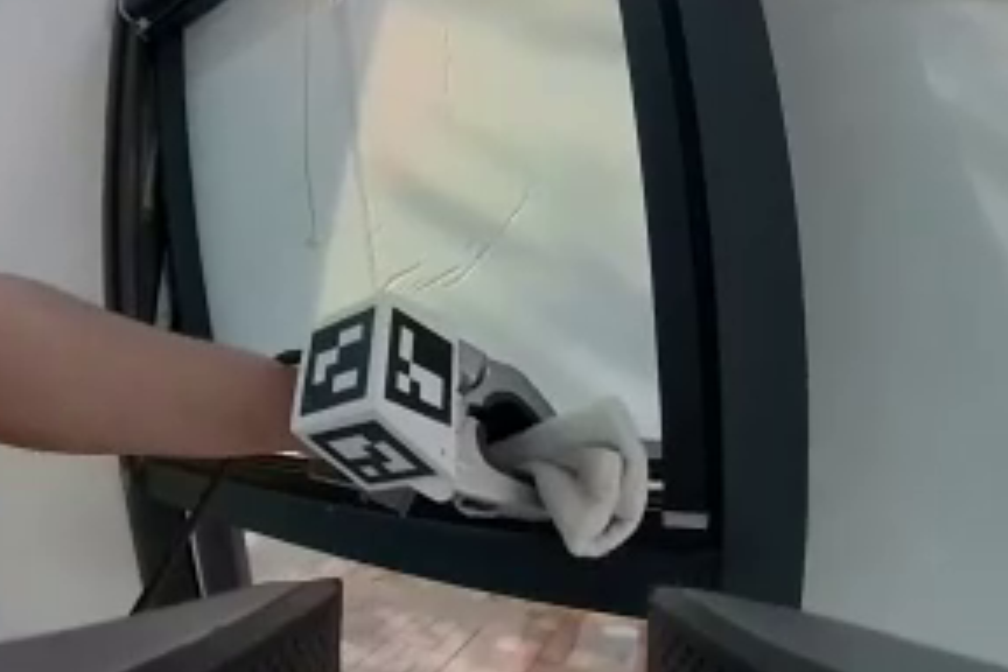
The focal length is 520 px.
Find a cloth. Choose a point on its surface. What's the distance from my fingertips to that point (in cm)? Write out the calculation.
Where the fingertips would meet: at (481, 581), depth ≈ 10.7 cm
Cloth: at (582, 460), depth ≈ 30.8 cm
Forward = object depth - fingertip depth = 30.8 - 10.7 = 20.1 cm
Right of the fingertips ≈ 4.8 cm
Down from the fingertips ≈ 2.3 cm
Total distance = √(forward² + right² + down²) = √(20.1² + 4.8² + 2.3²) = 20.8 cm
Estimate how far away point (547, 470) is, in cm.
32.2
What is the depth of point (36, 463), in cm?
58.5
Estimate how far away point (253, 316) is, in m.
0.73
